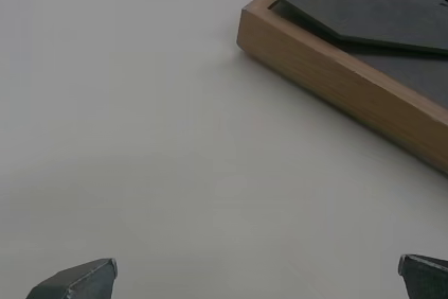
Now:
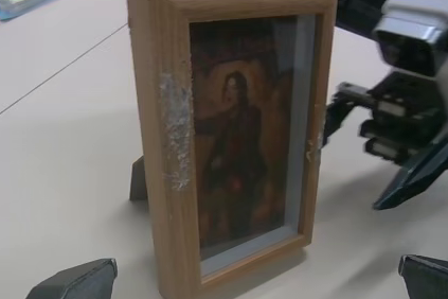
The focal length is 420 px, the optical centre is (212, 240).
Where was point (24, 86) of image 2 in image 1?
out of view
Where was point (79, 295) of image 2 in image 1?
on the gripper
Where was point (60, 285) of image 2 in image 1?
on the gripper
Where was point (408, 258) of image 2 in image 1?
on the gripper
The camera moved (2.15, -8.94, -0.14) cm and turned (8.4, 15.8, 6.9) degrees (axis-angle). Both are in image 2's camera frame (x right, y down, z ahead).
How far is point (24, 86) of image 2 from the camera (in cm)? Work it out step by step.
Match in image 1: out of view, so can't triangulate
Estimated depth ≈ 38.2 cm
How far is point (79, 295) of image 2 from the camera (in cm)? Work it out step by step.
Match in image 1: it moves with the camera, so can't triangulate
Estimated depth ≈ 7.8 cm
